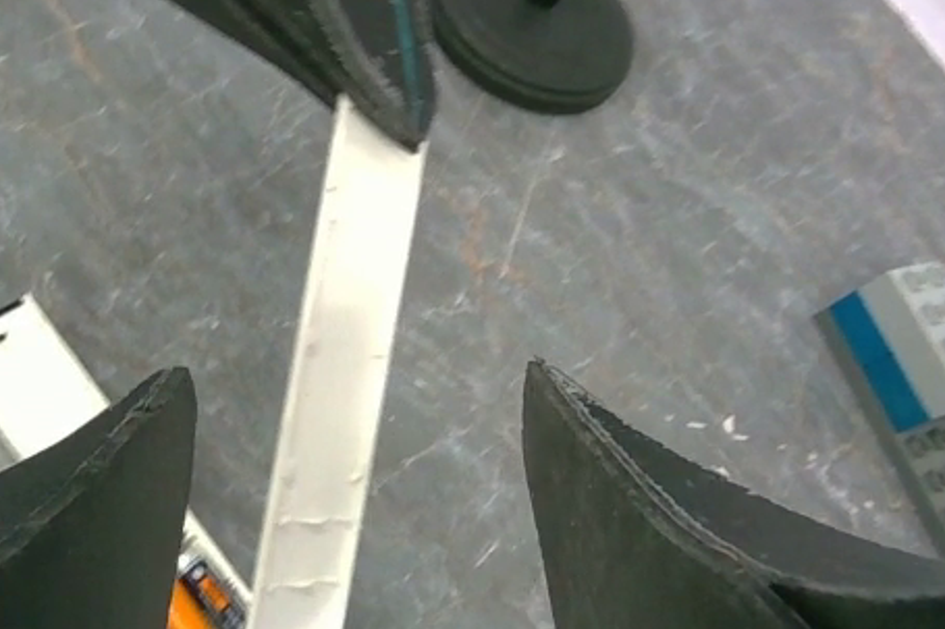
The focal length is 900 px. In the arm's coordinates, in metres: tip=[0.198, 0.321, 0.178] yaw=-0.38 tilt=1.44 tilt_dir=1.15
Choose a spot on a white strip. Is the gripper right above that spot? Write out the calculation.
White strip: at (312, 528)
Spot straight below the gripper: (293, 465)
Error right in the picture ≈ 0.007 m
Error up in the picture ≈ -0.010 m
Picture right, in the arm's axes = (cos(yaw), sin(yaw)) = (cos(-0.38), sin(-0.38)) = (0.929, -0.371)
Picture up, in the arm's axes = (-sin(yaw), cos(yaw)) = (0.371, 0.929)
Move = error right × picture right + error up × picture up = 0.007 × (0.929, -0.371) + (-0.010) × (0.371, 0.929) = (0.003, -0.012) m
Target = tip + move = (0.198, 0.321) + (0.003, -0.012) = (0.201, 0.309) m
Length of the move = √(0.003² + (-0.012)²) = 0.012 m
Lined up (within 0.02 m)? 0.012 < 0.02, so yes
